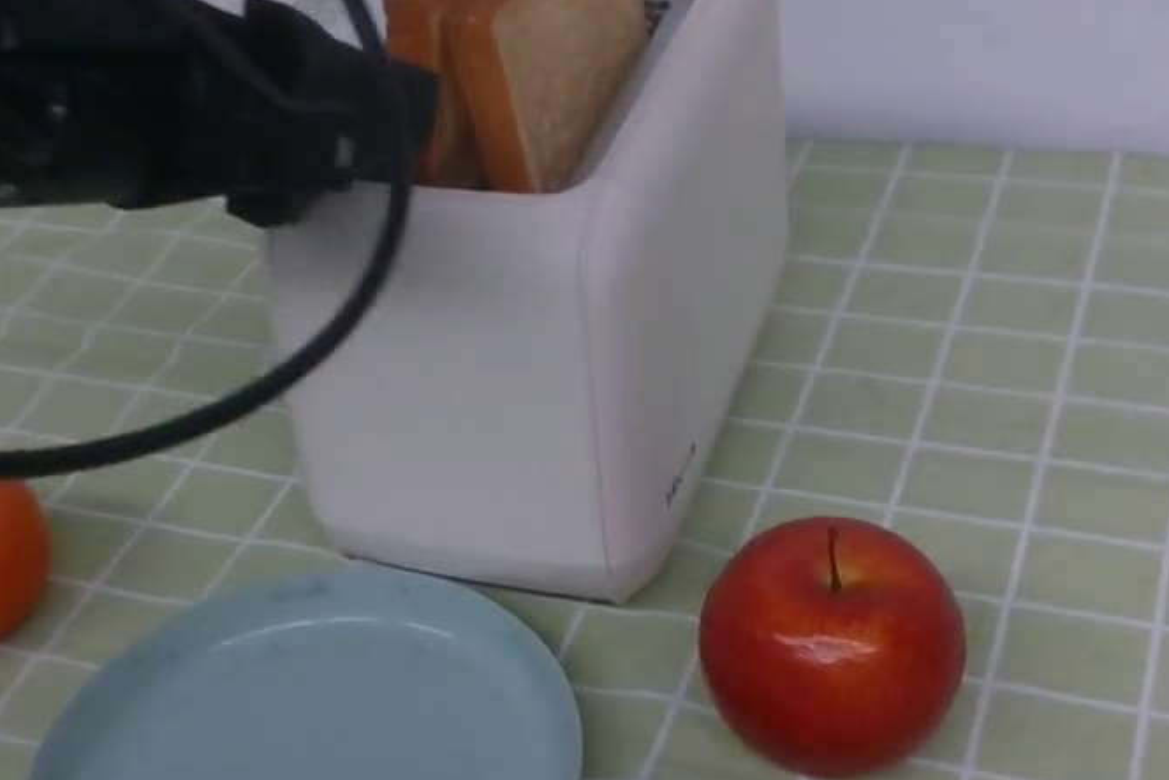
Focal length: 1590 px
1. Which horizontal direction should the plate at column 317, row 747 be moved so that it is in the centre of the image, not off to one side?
right
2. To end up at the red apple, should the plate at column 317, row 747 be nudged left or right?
right
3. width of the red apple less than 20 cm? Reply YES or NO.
YES.
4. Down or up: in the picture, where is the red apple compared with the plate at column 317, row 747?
up
